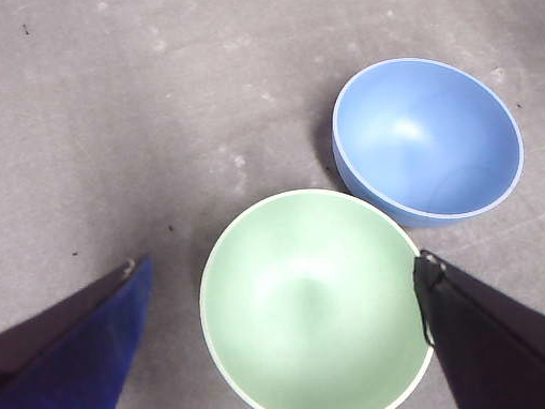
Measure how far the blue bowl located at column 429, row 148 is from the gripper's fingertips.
341 mm

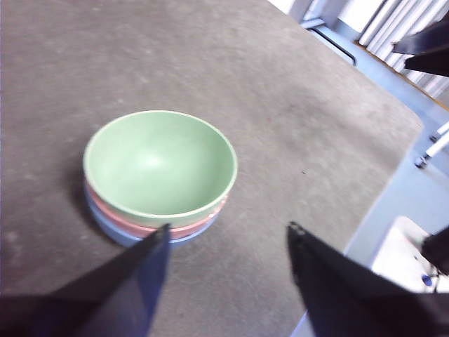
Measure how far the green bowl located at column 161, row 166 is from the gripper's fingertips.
304 mm

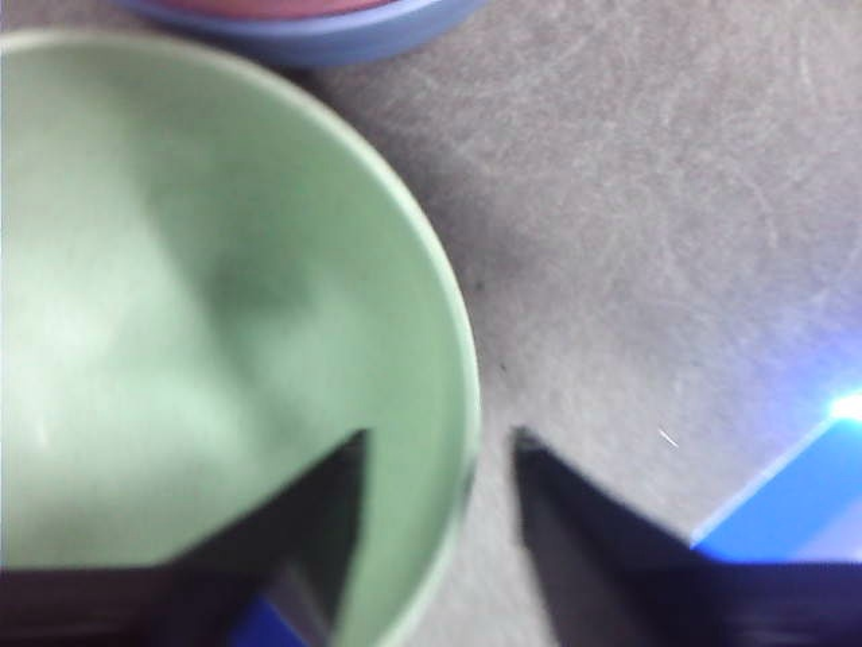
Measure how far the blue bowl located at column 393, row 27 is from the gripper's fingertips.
91 mm

